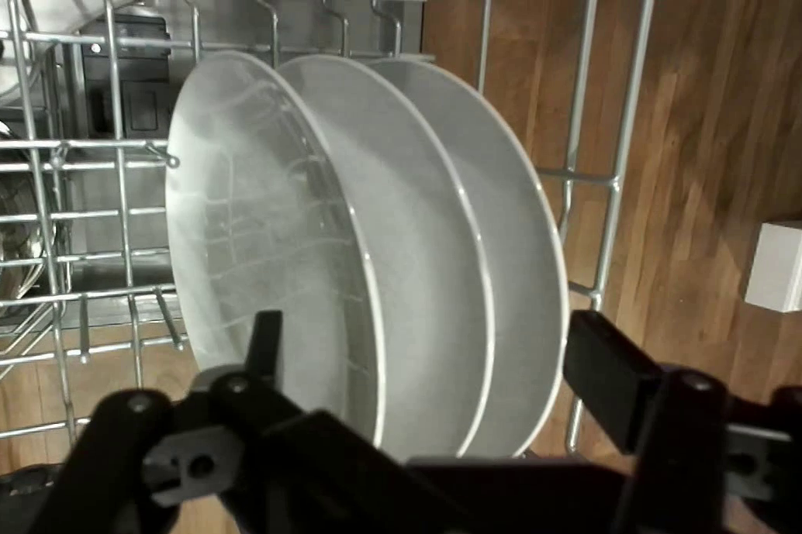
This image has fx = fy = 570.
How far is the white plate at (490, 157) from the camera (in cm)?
21.6
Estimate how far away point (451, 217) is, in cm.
19.4
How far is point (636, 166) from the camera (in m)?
1.215
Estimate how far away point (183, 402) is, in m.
0.120
